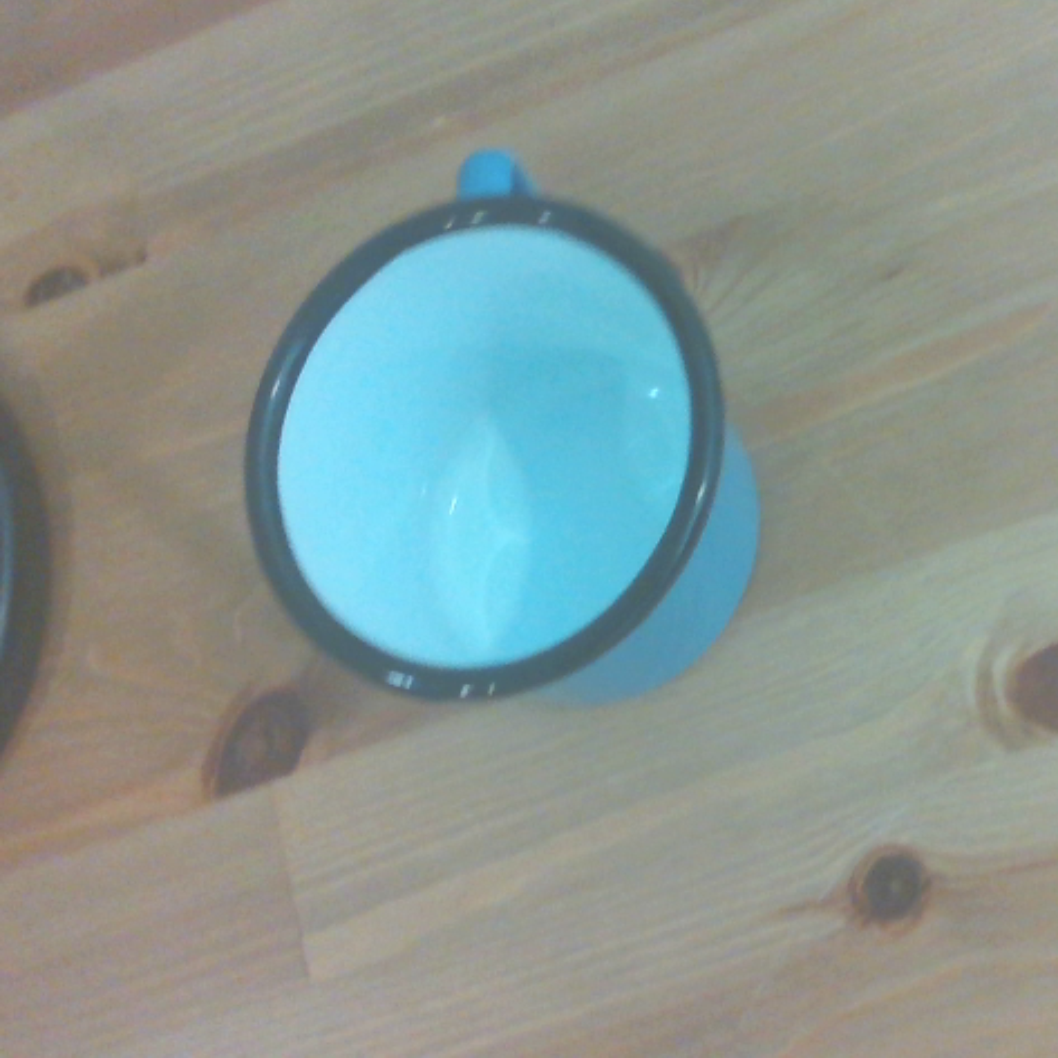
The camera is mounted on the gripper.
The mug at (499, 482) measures 11 cm across.
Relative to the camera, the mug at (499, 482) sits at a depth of 32 cm.
